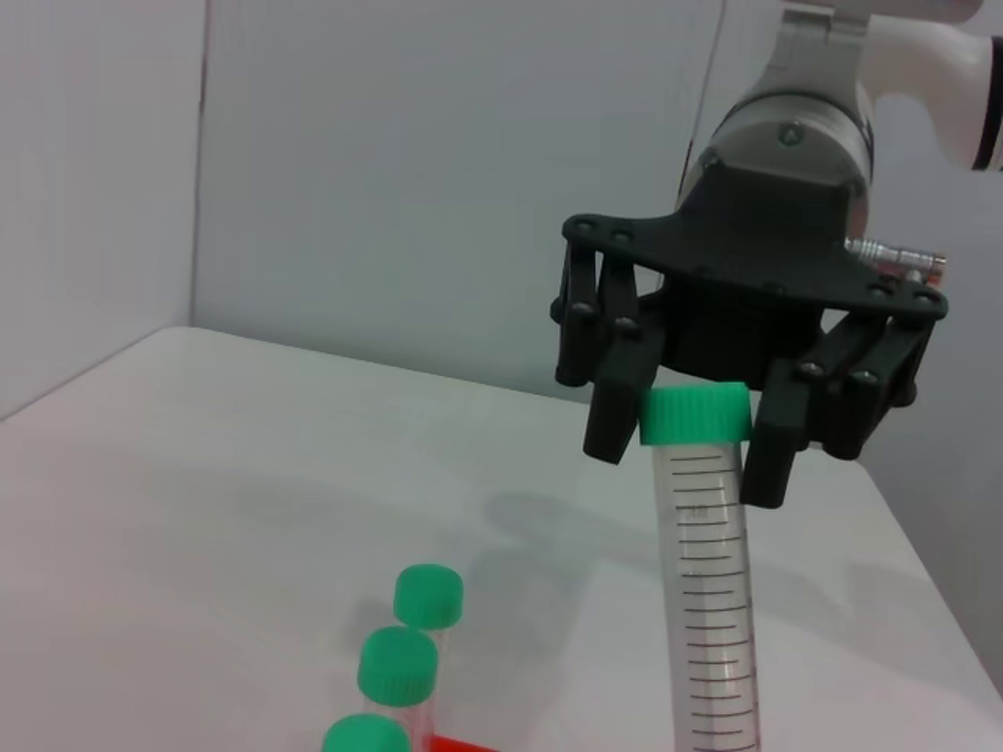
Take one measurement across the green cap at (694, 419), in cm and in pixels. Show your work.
True size: about 1.4 cm
Edge pixels: (693, 385), (696, 443)
Size in pixels = sqrt((696 - 693)^2 + (443 - 385)^2) = 58 px
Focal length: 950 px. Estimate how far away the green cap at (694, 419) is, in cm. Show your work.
Depth = focal length * true size / size in pixels = 950 * 1.4 / 58 = 22.9 cm
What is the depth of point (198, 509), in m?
0.529
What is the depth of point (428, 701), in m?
0.255
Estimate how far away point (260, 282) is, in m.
0.820
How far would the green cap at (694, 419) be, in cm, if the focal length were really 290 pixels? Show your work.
Depth = focal length * true size / size in pixels = 290 * 1.4 / 58 = 7.0 cm
